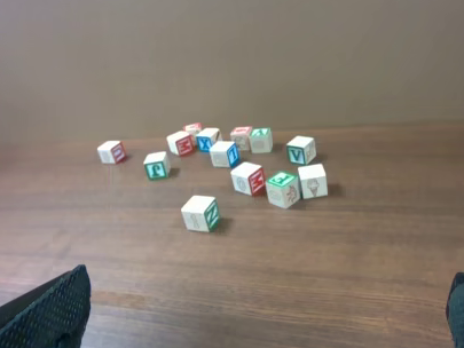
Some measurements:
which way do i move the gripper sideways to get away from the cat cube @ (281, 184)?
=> left
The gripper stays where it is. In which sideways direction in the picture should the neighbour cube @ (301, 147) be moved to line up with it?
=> left
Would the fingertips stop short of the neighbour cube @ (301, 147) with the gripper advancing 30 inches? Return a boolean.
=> false
